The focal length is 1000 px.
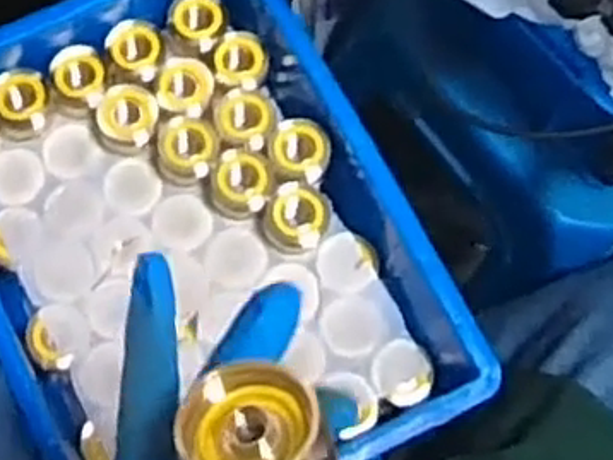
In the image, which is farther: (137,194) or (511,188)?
(511,188)

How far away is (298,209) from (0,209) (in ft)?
0.646

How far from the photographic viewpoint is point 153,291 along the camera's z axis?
0.296 m

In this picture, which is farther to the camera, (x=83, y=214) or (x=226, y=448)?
(x=83, y=214)

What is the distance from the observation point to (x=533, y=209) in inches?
30.85

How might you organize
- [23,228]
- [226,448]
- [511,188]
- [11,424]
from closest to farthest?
[226,448]
[11,424]
[23,228]
[511,188]

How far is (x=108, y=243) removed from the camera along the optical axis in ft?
2.116

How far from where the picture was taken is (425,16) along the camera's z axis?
0.809 metres

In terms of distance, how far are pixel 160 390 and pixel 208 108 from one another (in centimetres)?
40.4

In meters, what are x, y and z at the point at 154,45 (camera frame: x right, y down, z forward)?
(-0.103, -0.126, 0.665)

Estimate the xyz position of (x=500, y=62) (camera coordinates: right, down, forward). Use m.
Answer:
(0.147, -0.129, 0.782)

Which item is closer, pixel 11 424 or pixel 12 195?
pixel 11 424

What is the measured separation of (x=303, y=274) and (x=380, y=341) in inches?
2.54

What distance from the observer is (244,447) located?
0.878ft

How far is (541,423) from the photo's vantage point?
2.141 ft

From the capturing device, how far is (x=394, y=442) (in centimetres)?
58.5

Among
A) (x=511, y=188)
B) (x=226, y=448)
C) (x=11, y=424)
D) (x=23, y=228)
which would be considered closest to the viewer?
(x=226, y=448)

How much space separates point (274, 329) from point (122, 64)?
399 millimetres

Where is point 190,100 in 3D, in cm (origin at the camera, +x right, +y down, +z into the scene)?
(-7.9, -8.9, 67.6)

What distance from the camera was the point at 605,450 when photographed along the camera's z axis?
626 millimetres

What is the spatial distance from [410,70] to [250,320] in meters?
0.549

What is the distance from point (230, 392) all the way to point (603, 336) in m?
0.459

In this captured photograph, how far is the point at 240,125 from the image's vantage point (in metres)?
0.664
